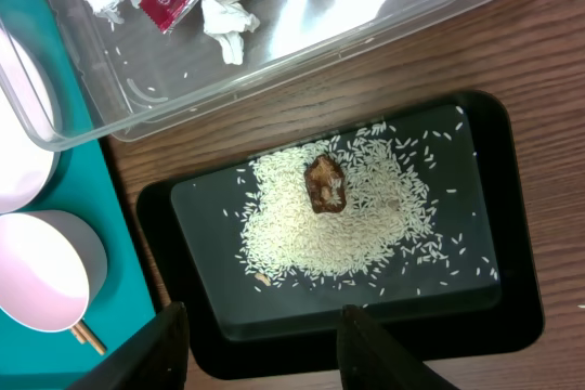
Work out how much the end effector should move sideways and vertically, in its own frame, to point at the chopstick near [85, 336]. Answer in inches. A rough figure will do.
Left: 8 inches; down: 9 inches
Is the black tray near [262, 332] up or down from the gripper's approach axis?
Down
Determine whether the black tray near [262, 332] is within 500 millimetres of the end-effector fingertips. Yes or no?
Yes
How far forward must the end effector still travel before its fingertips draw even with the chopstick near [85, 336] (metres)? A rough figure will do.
Approximately 0.21 metres
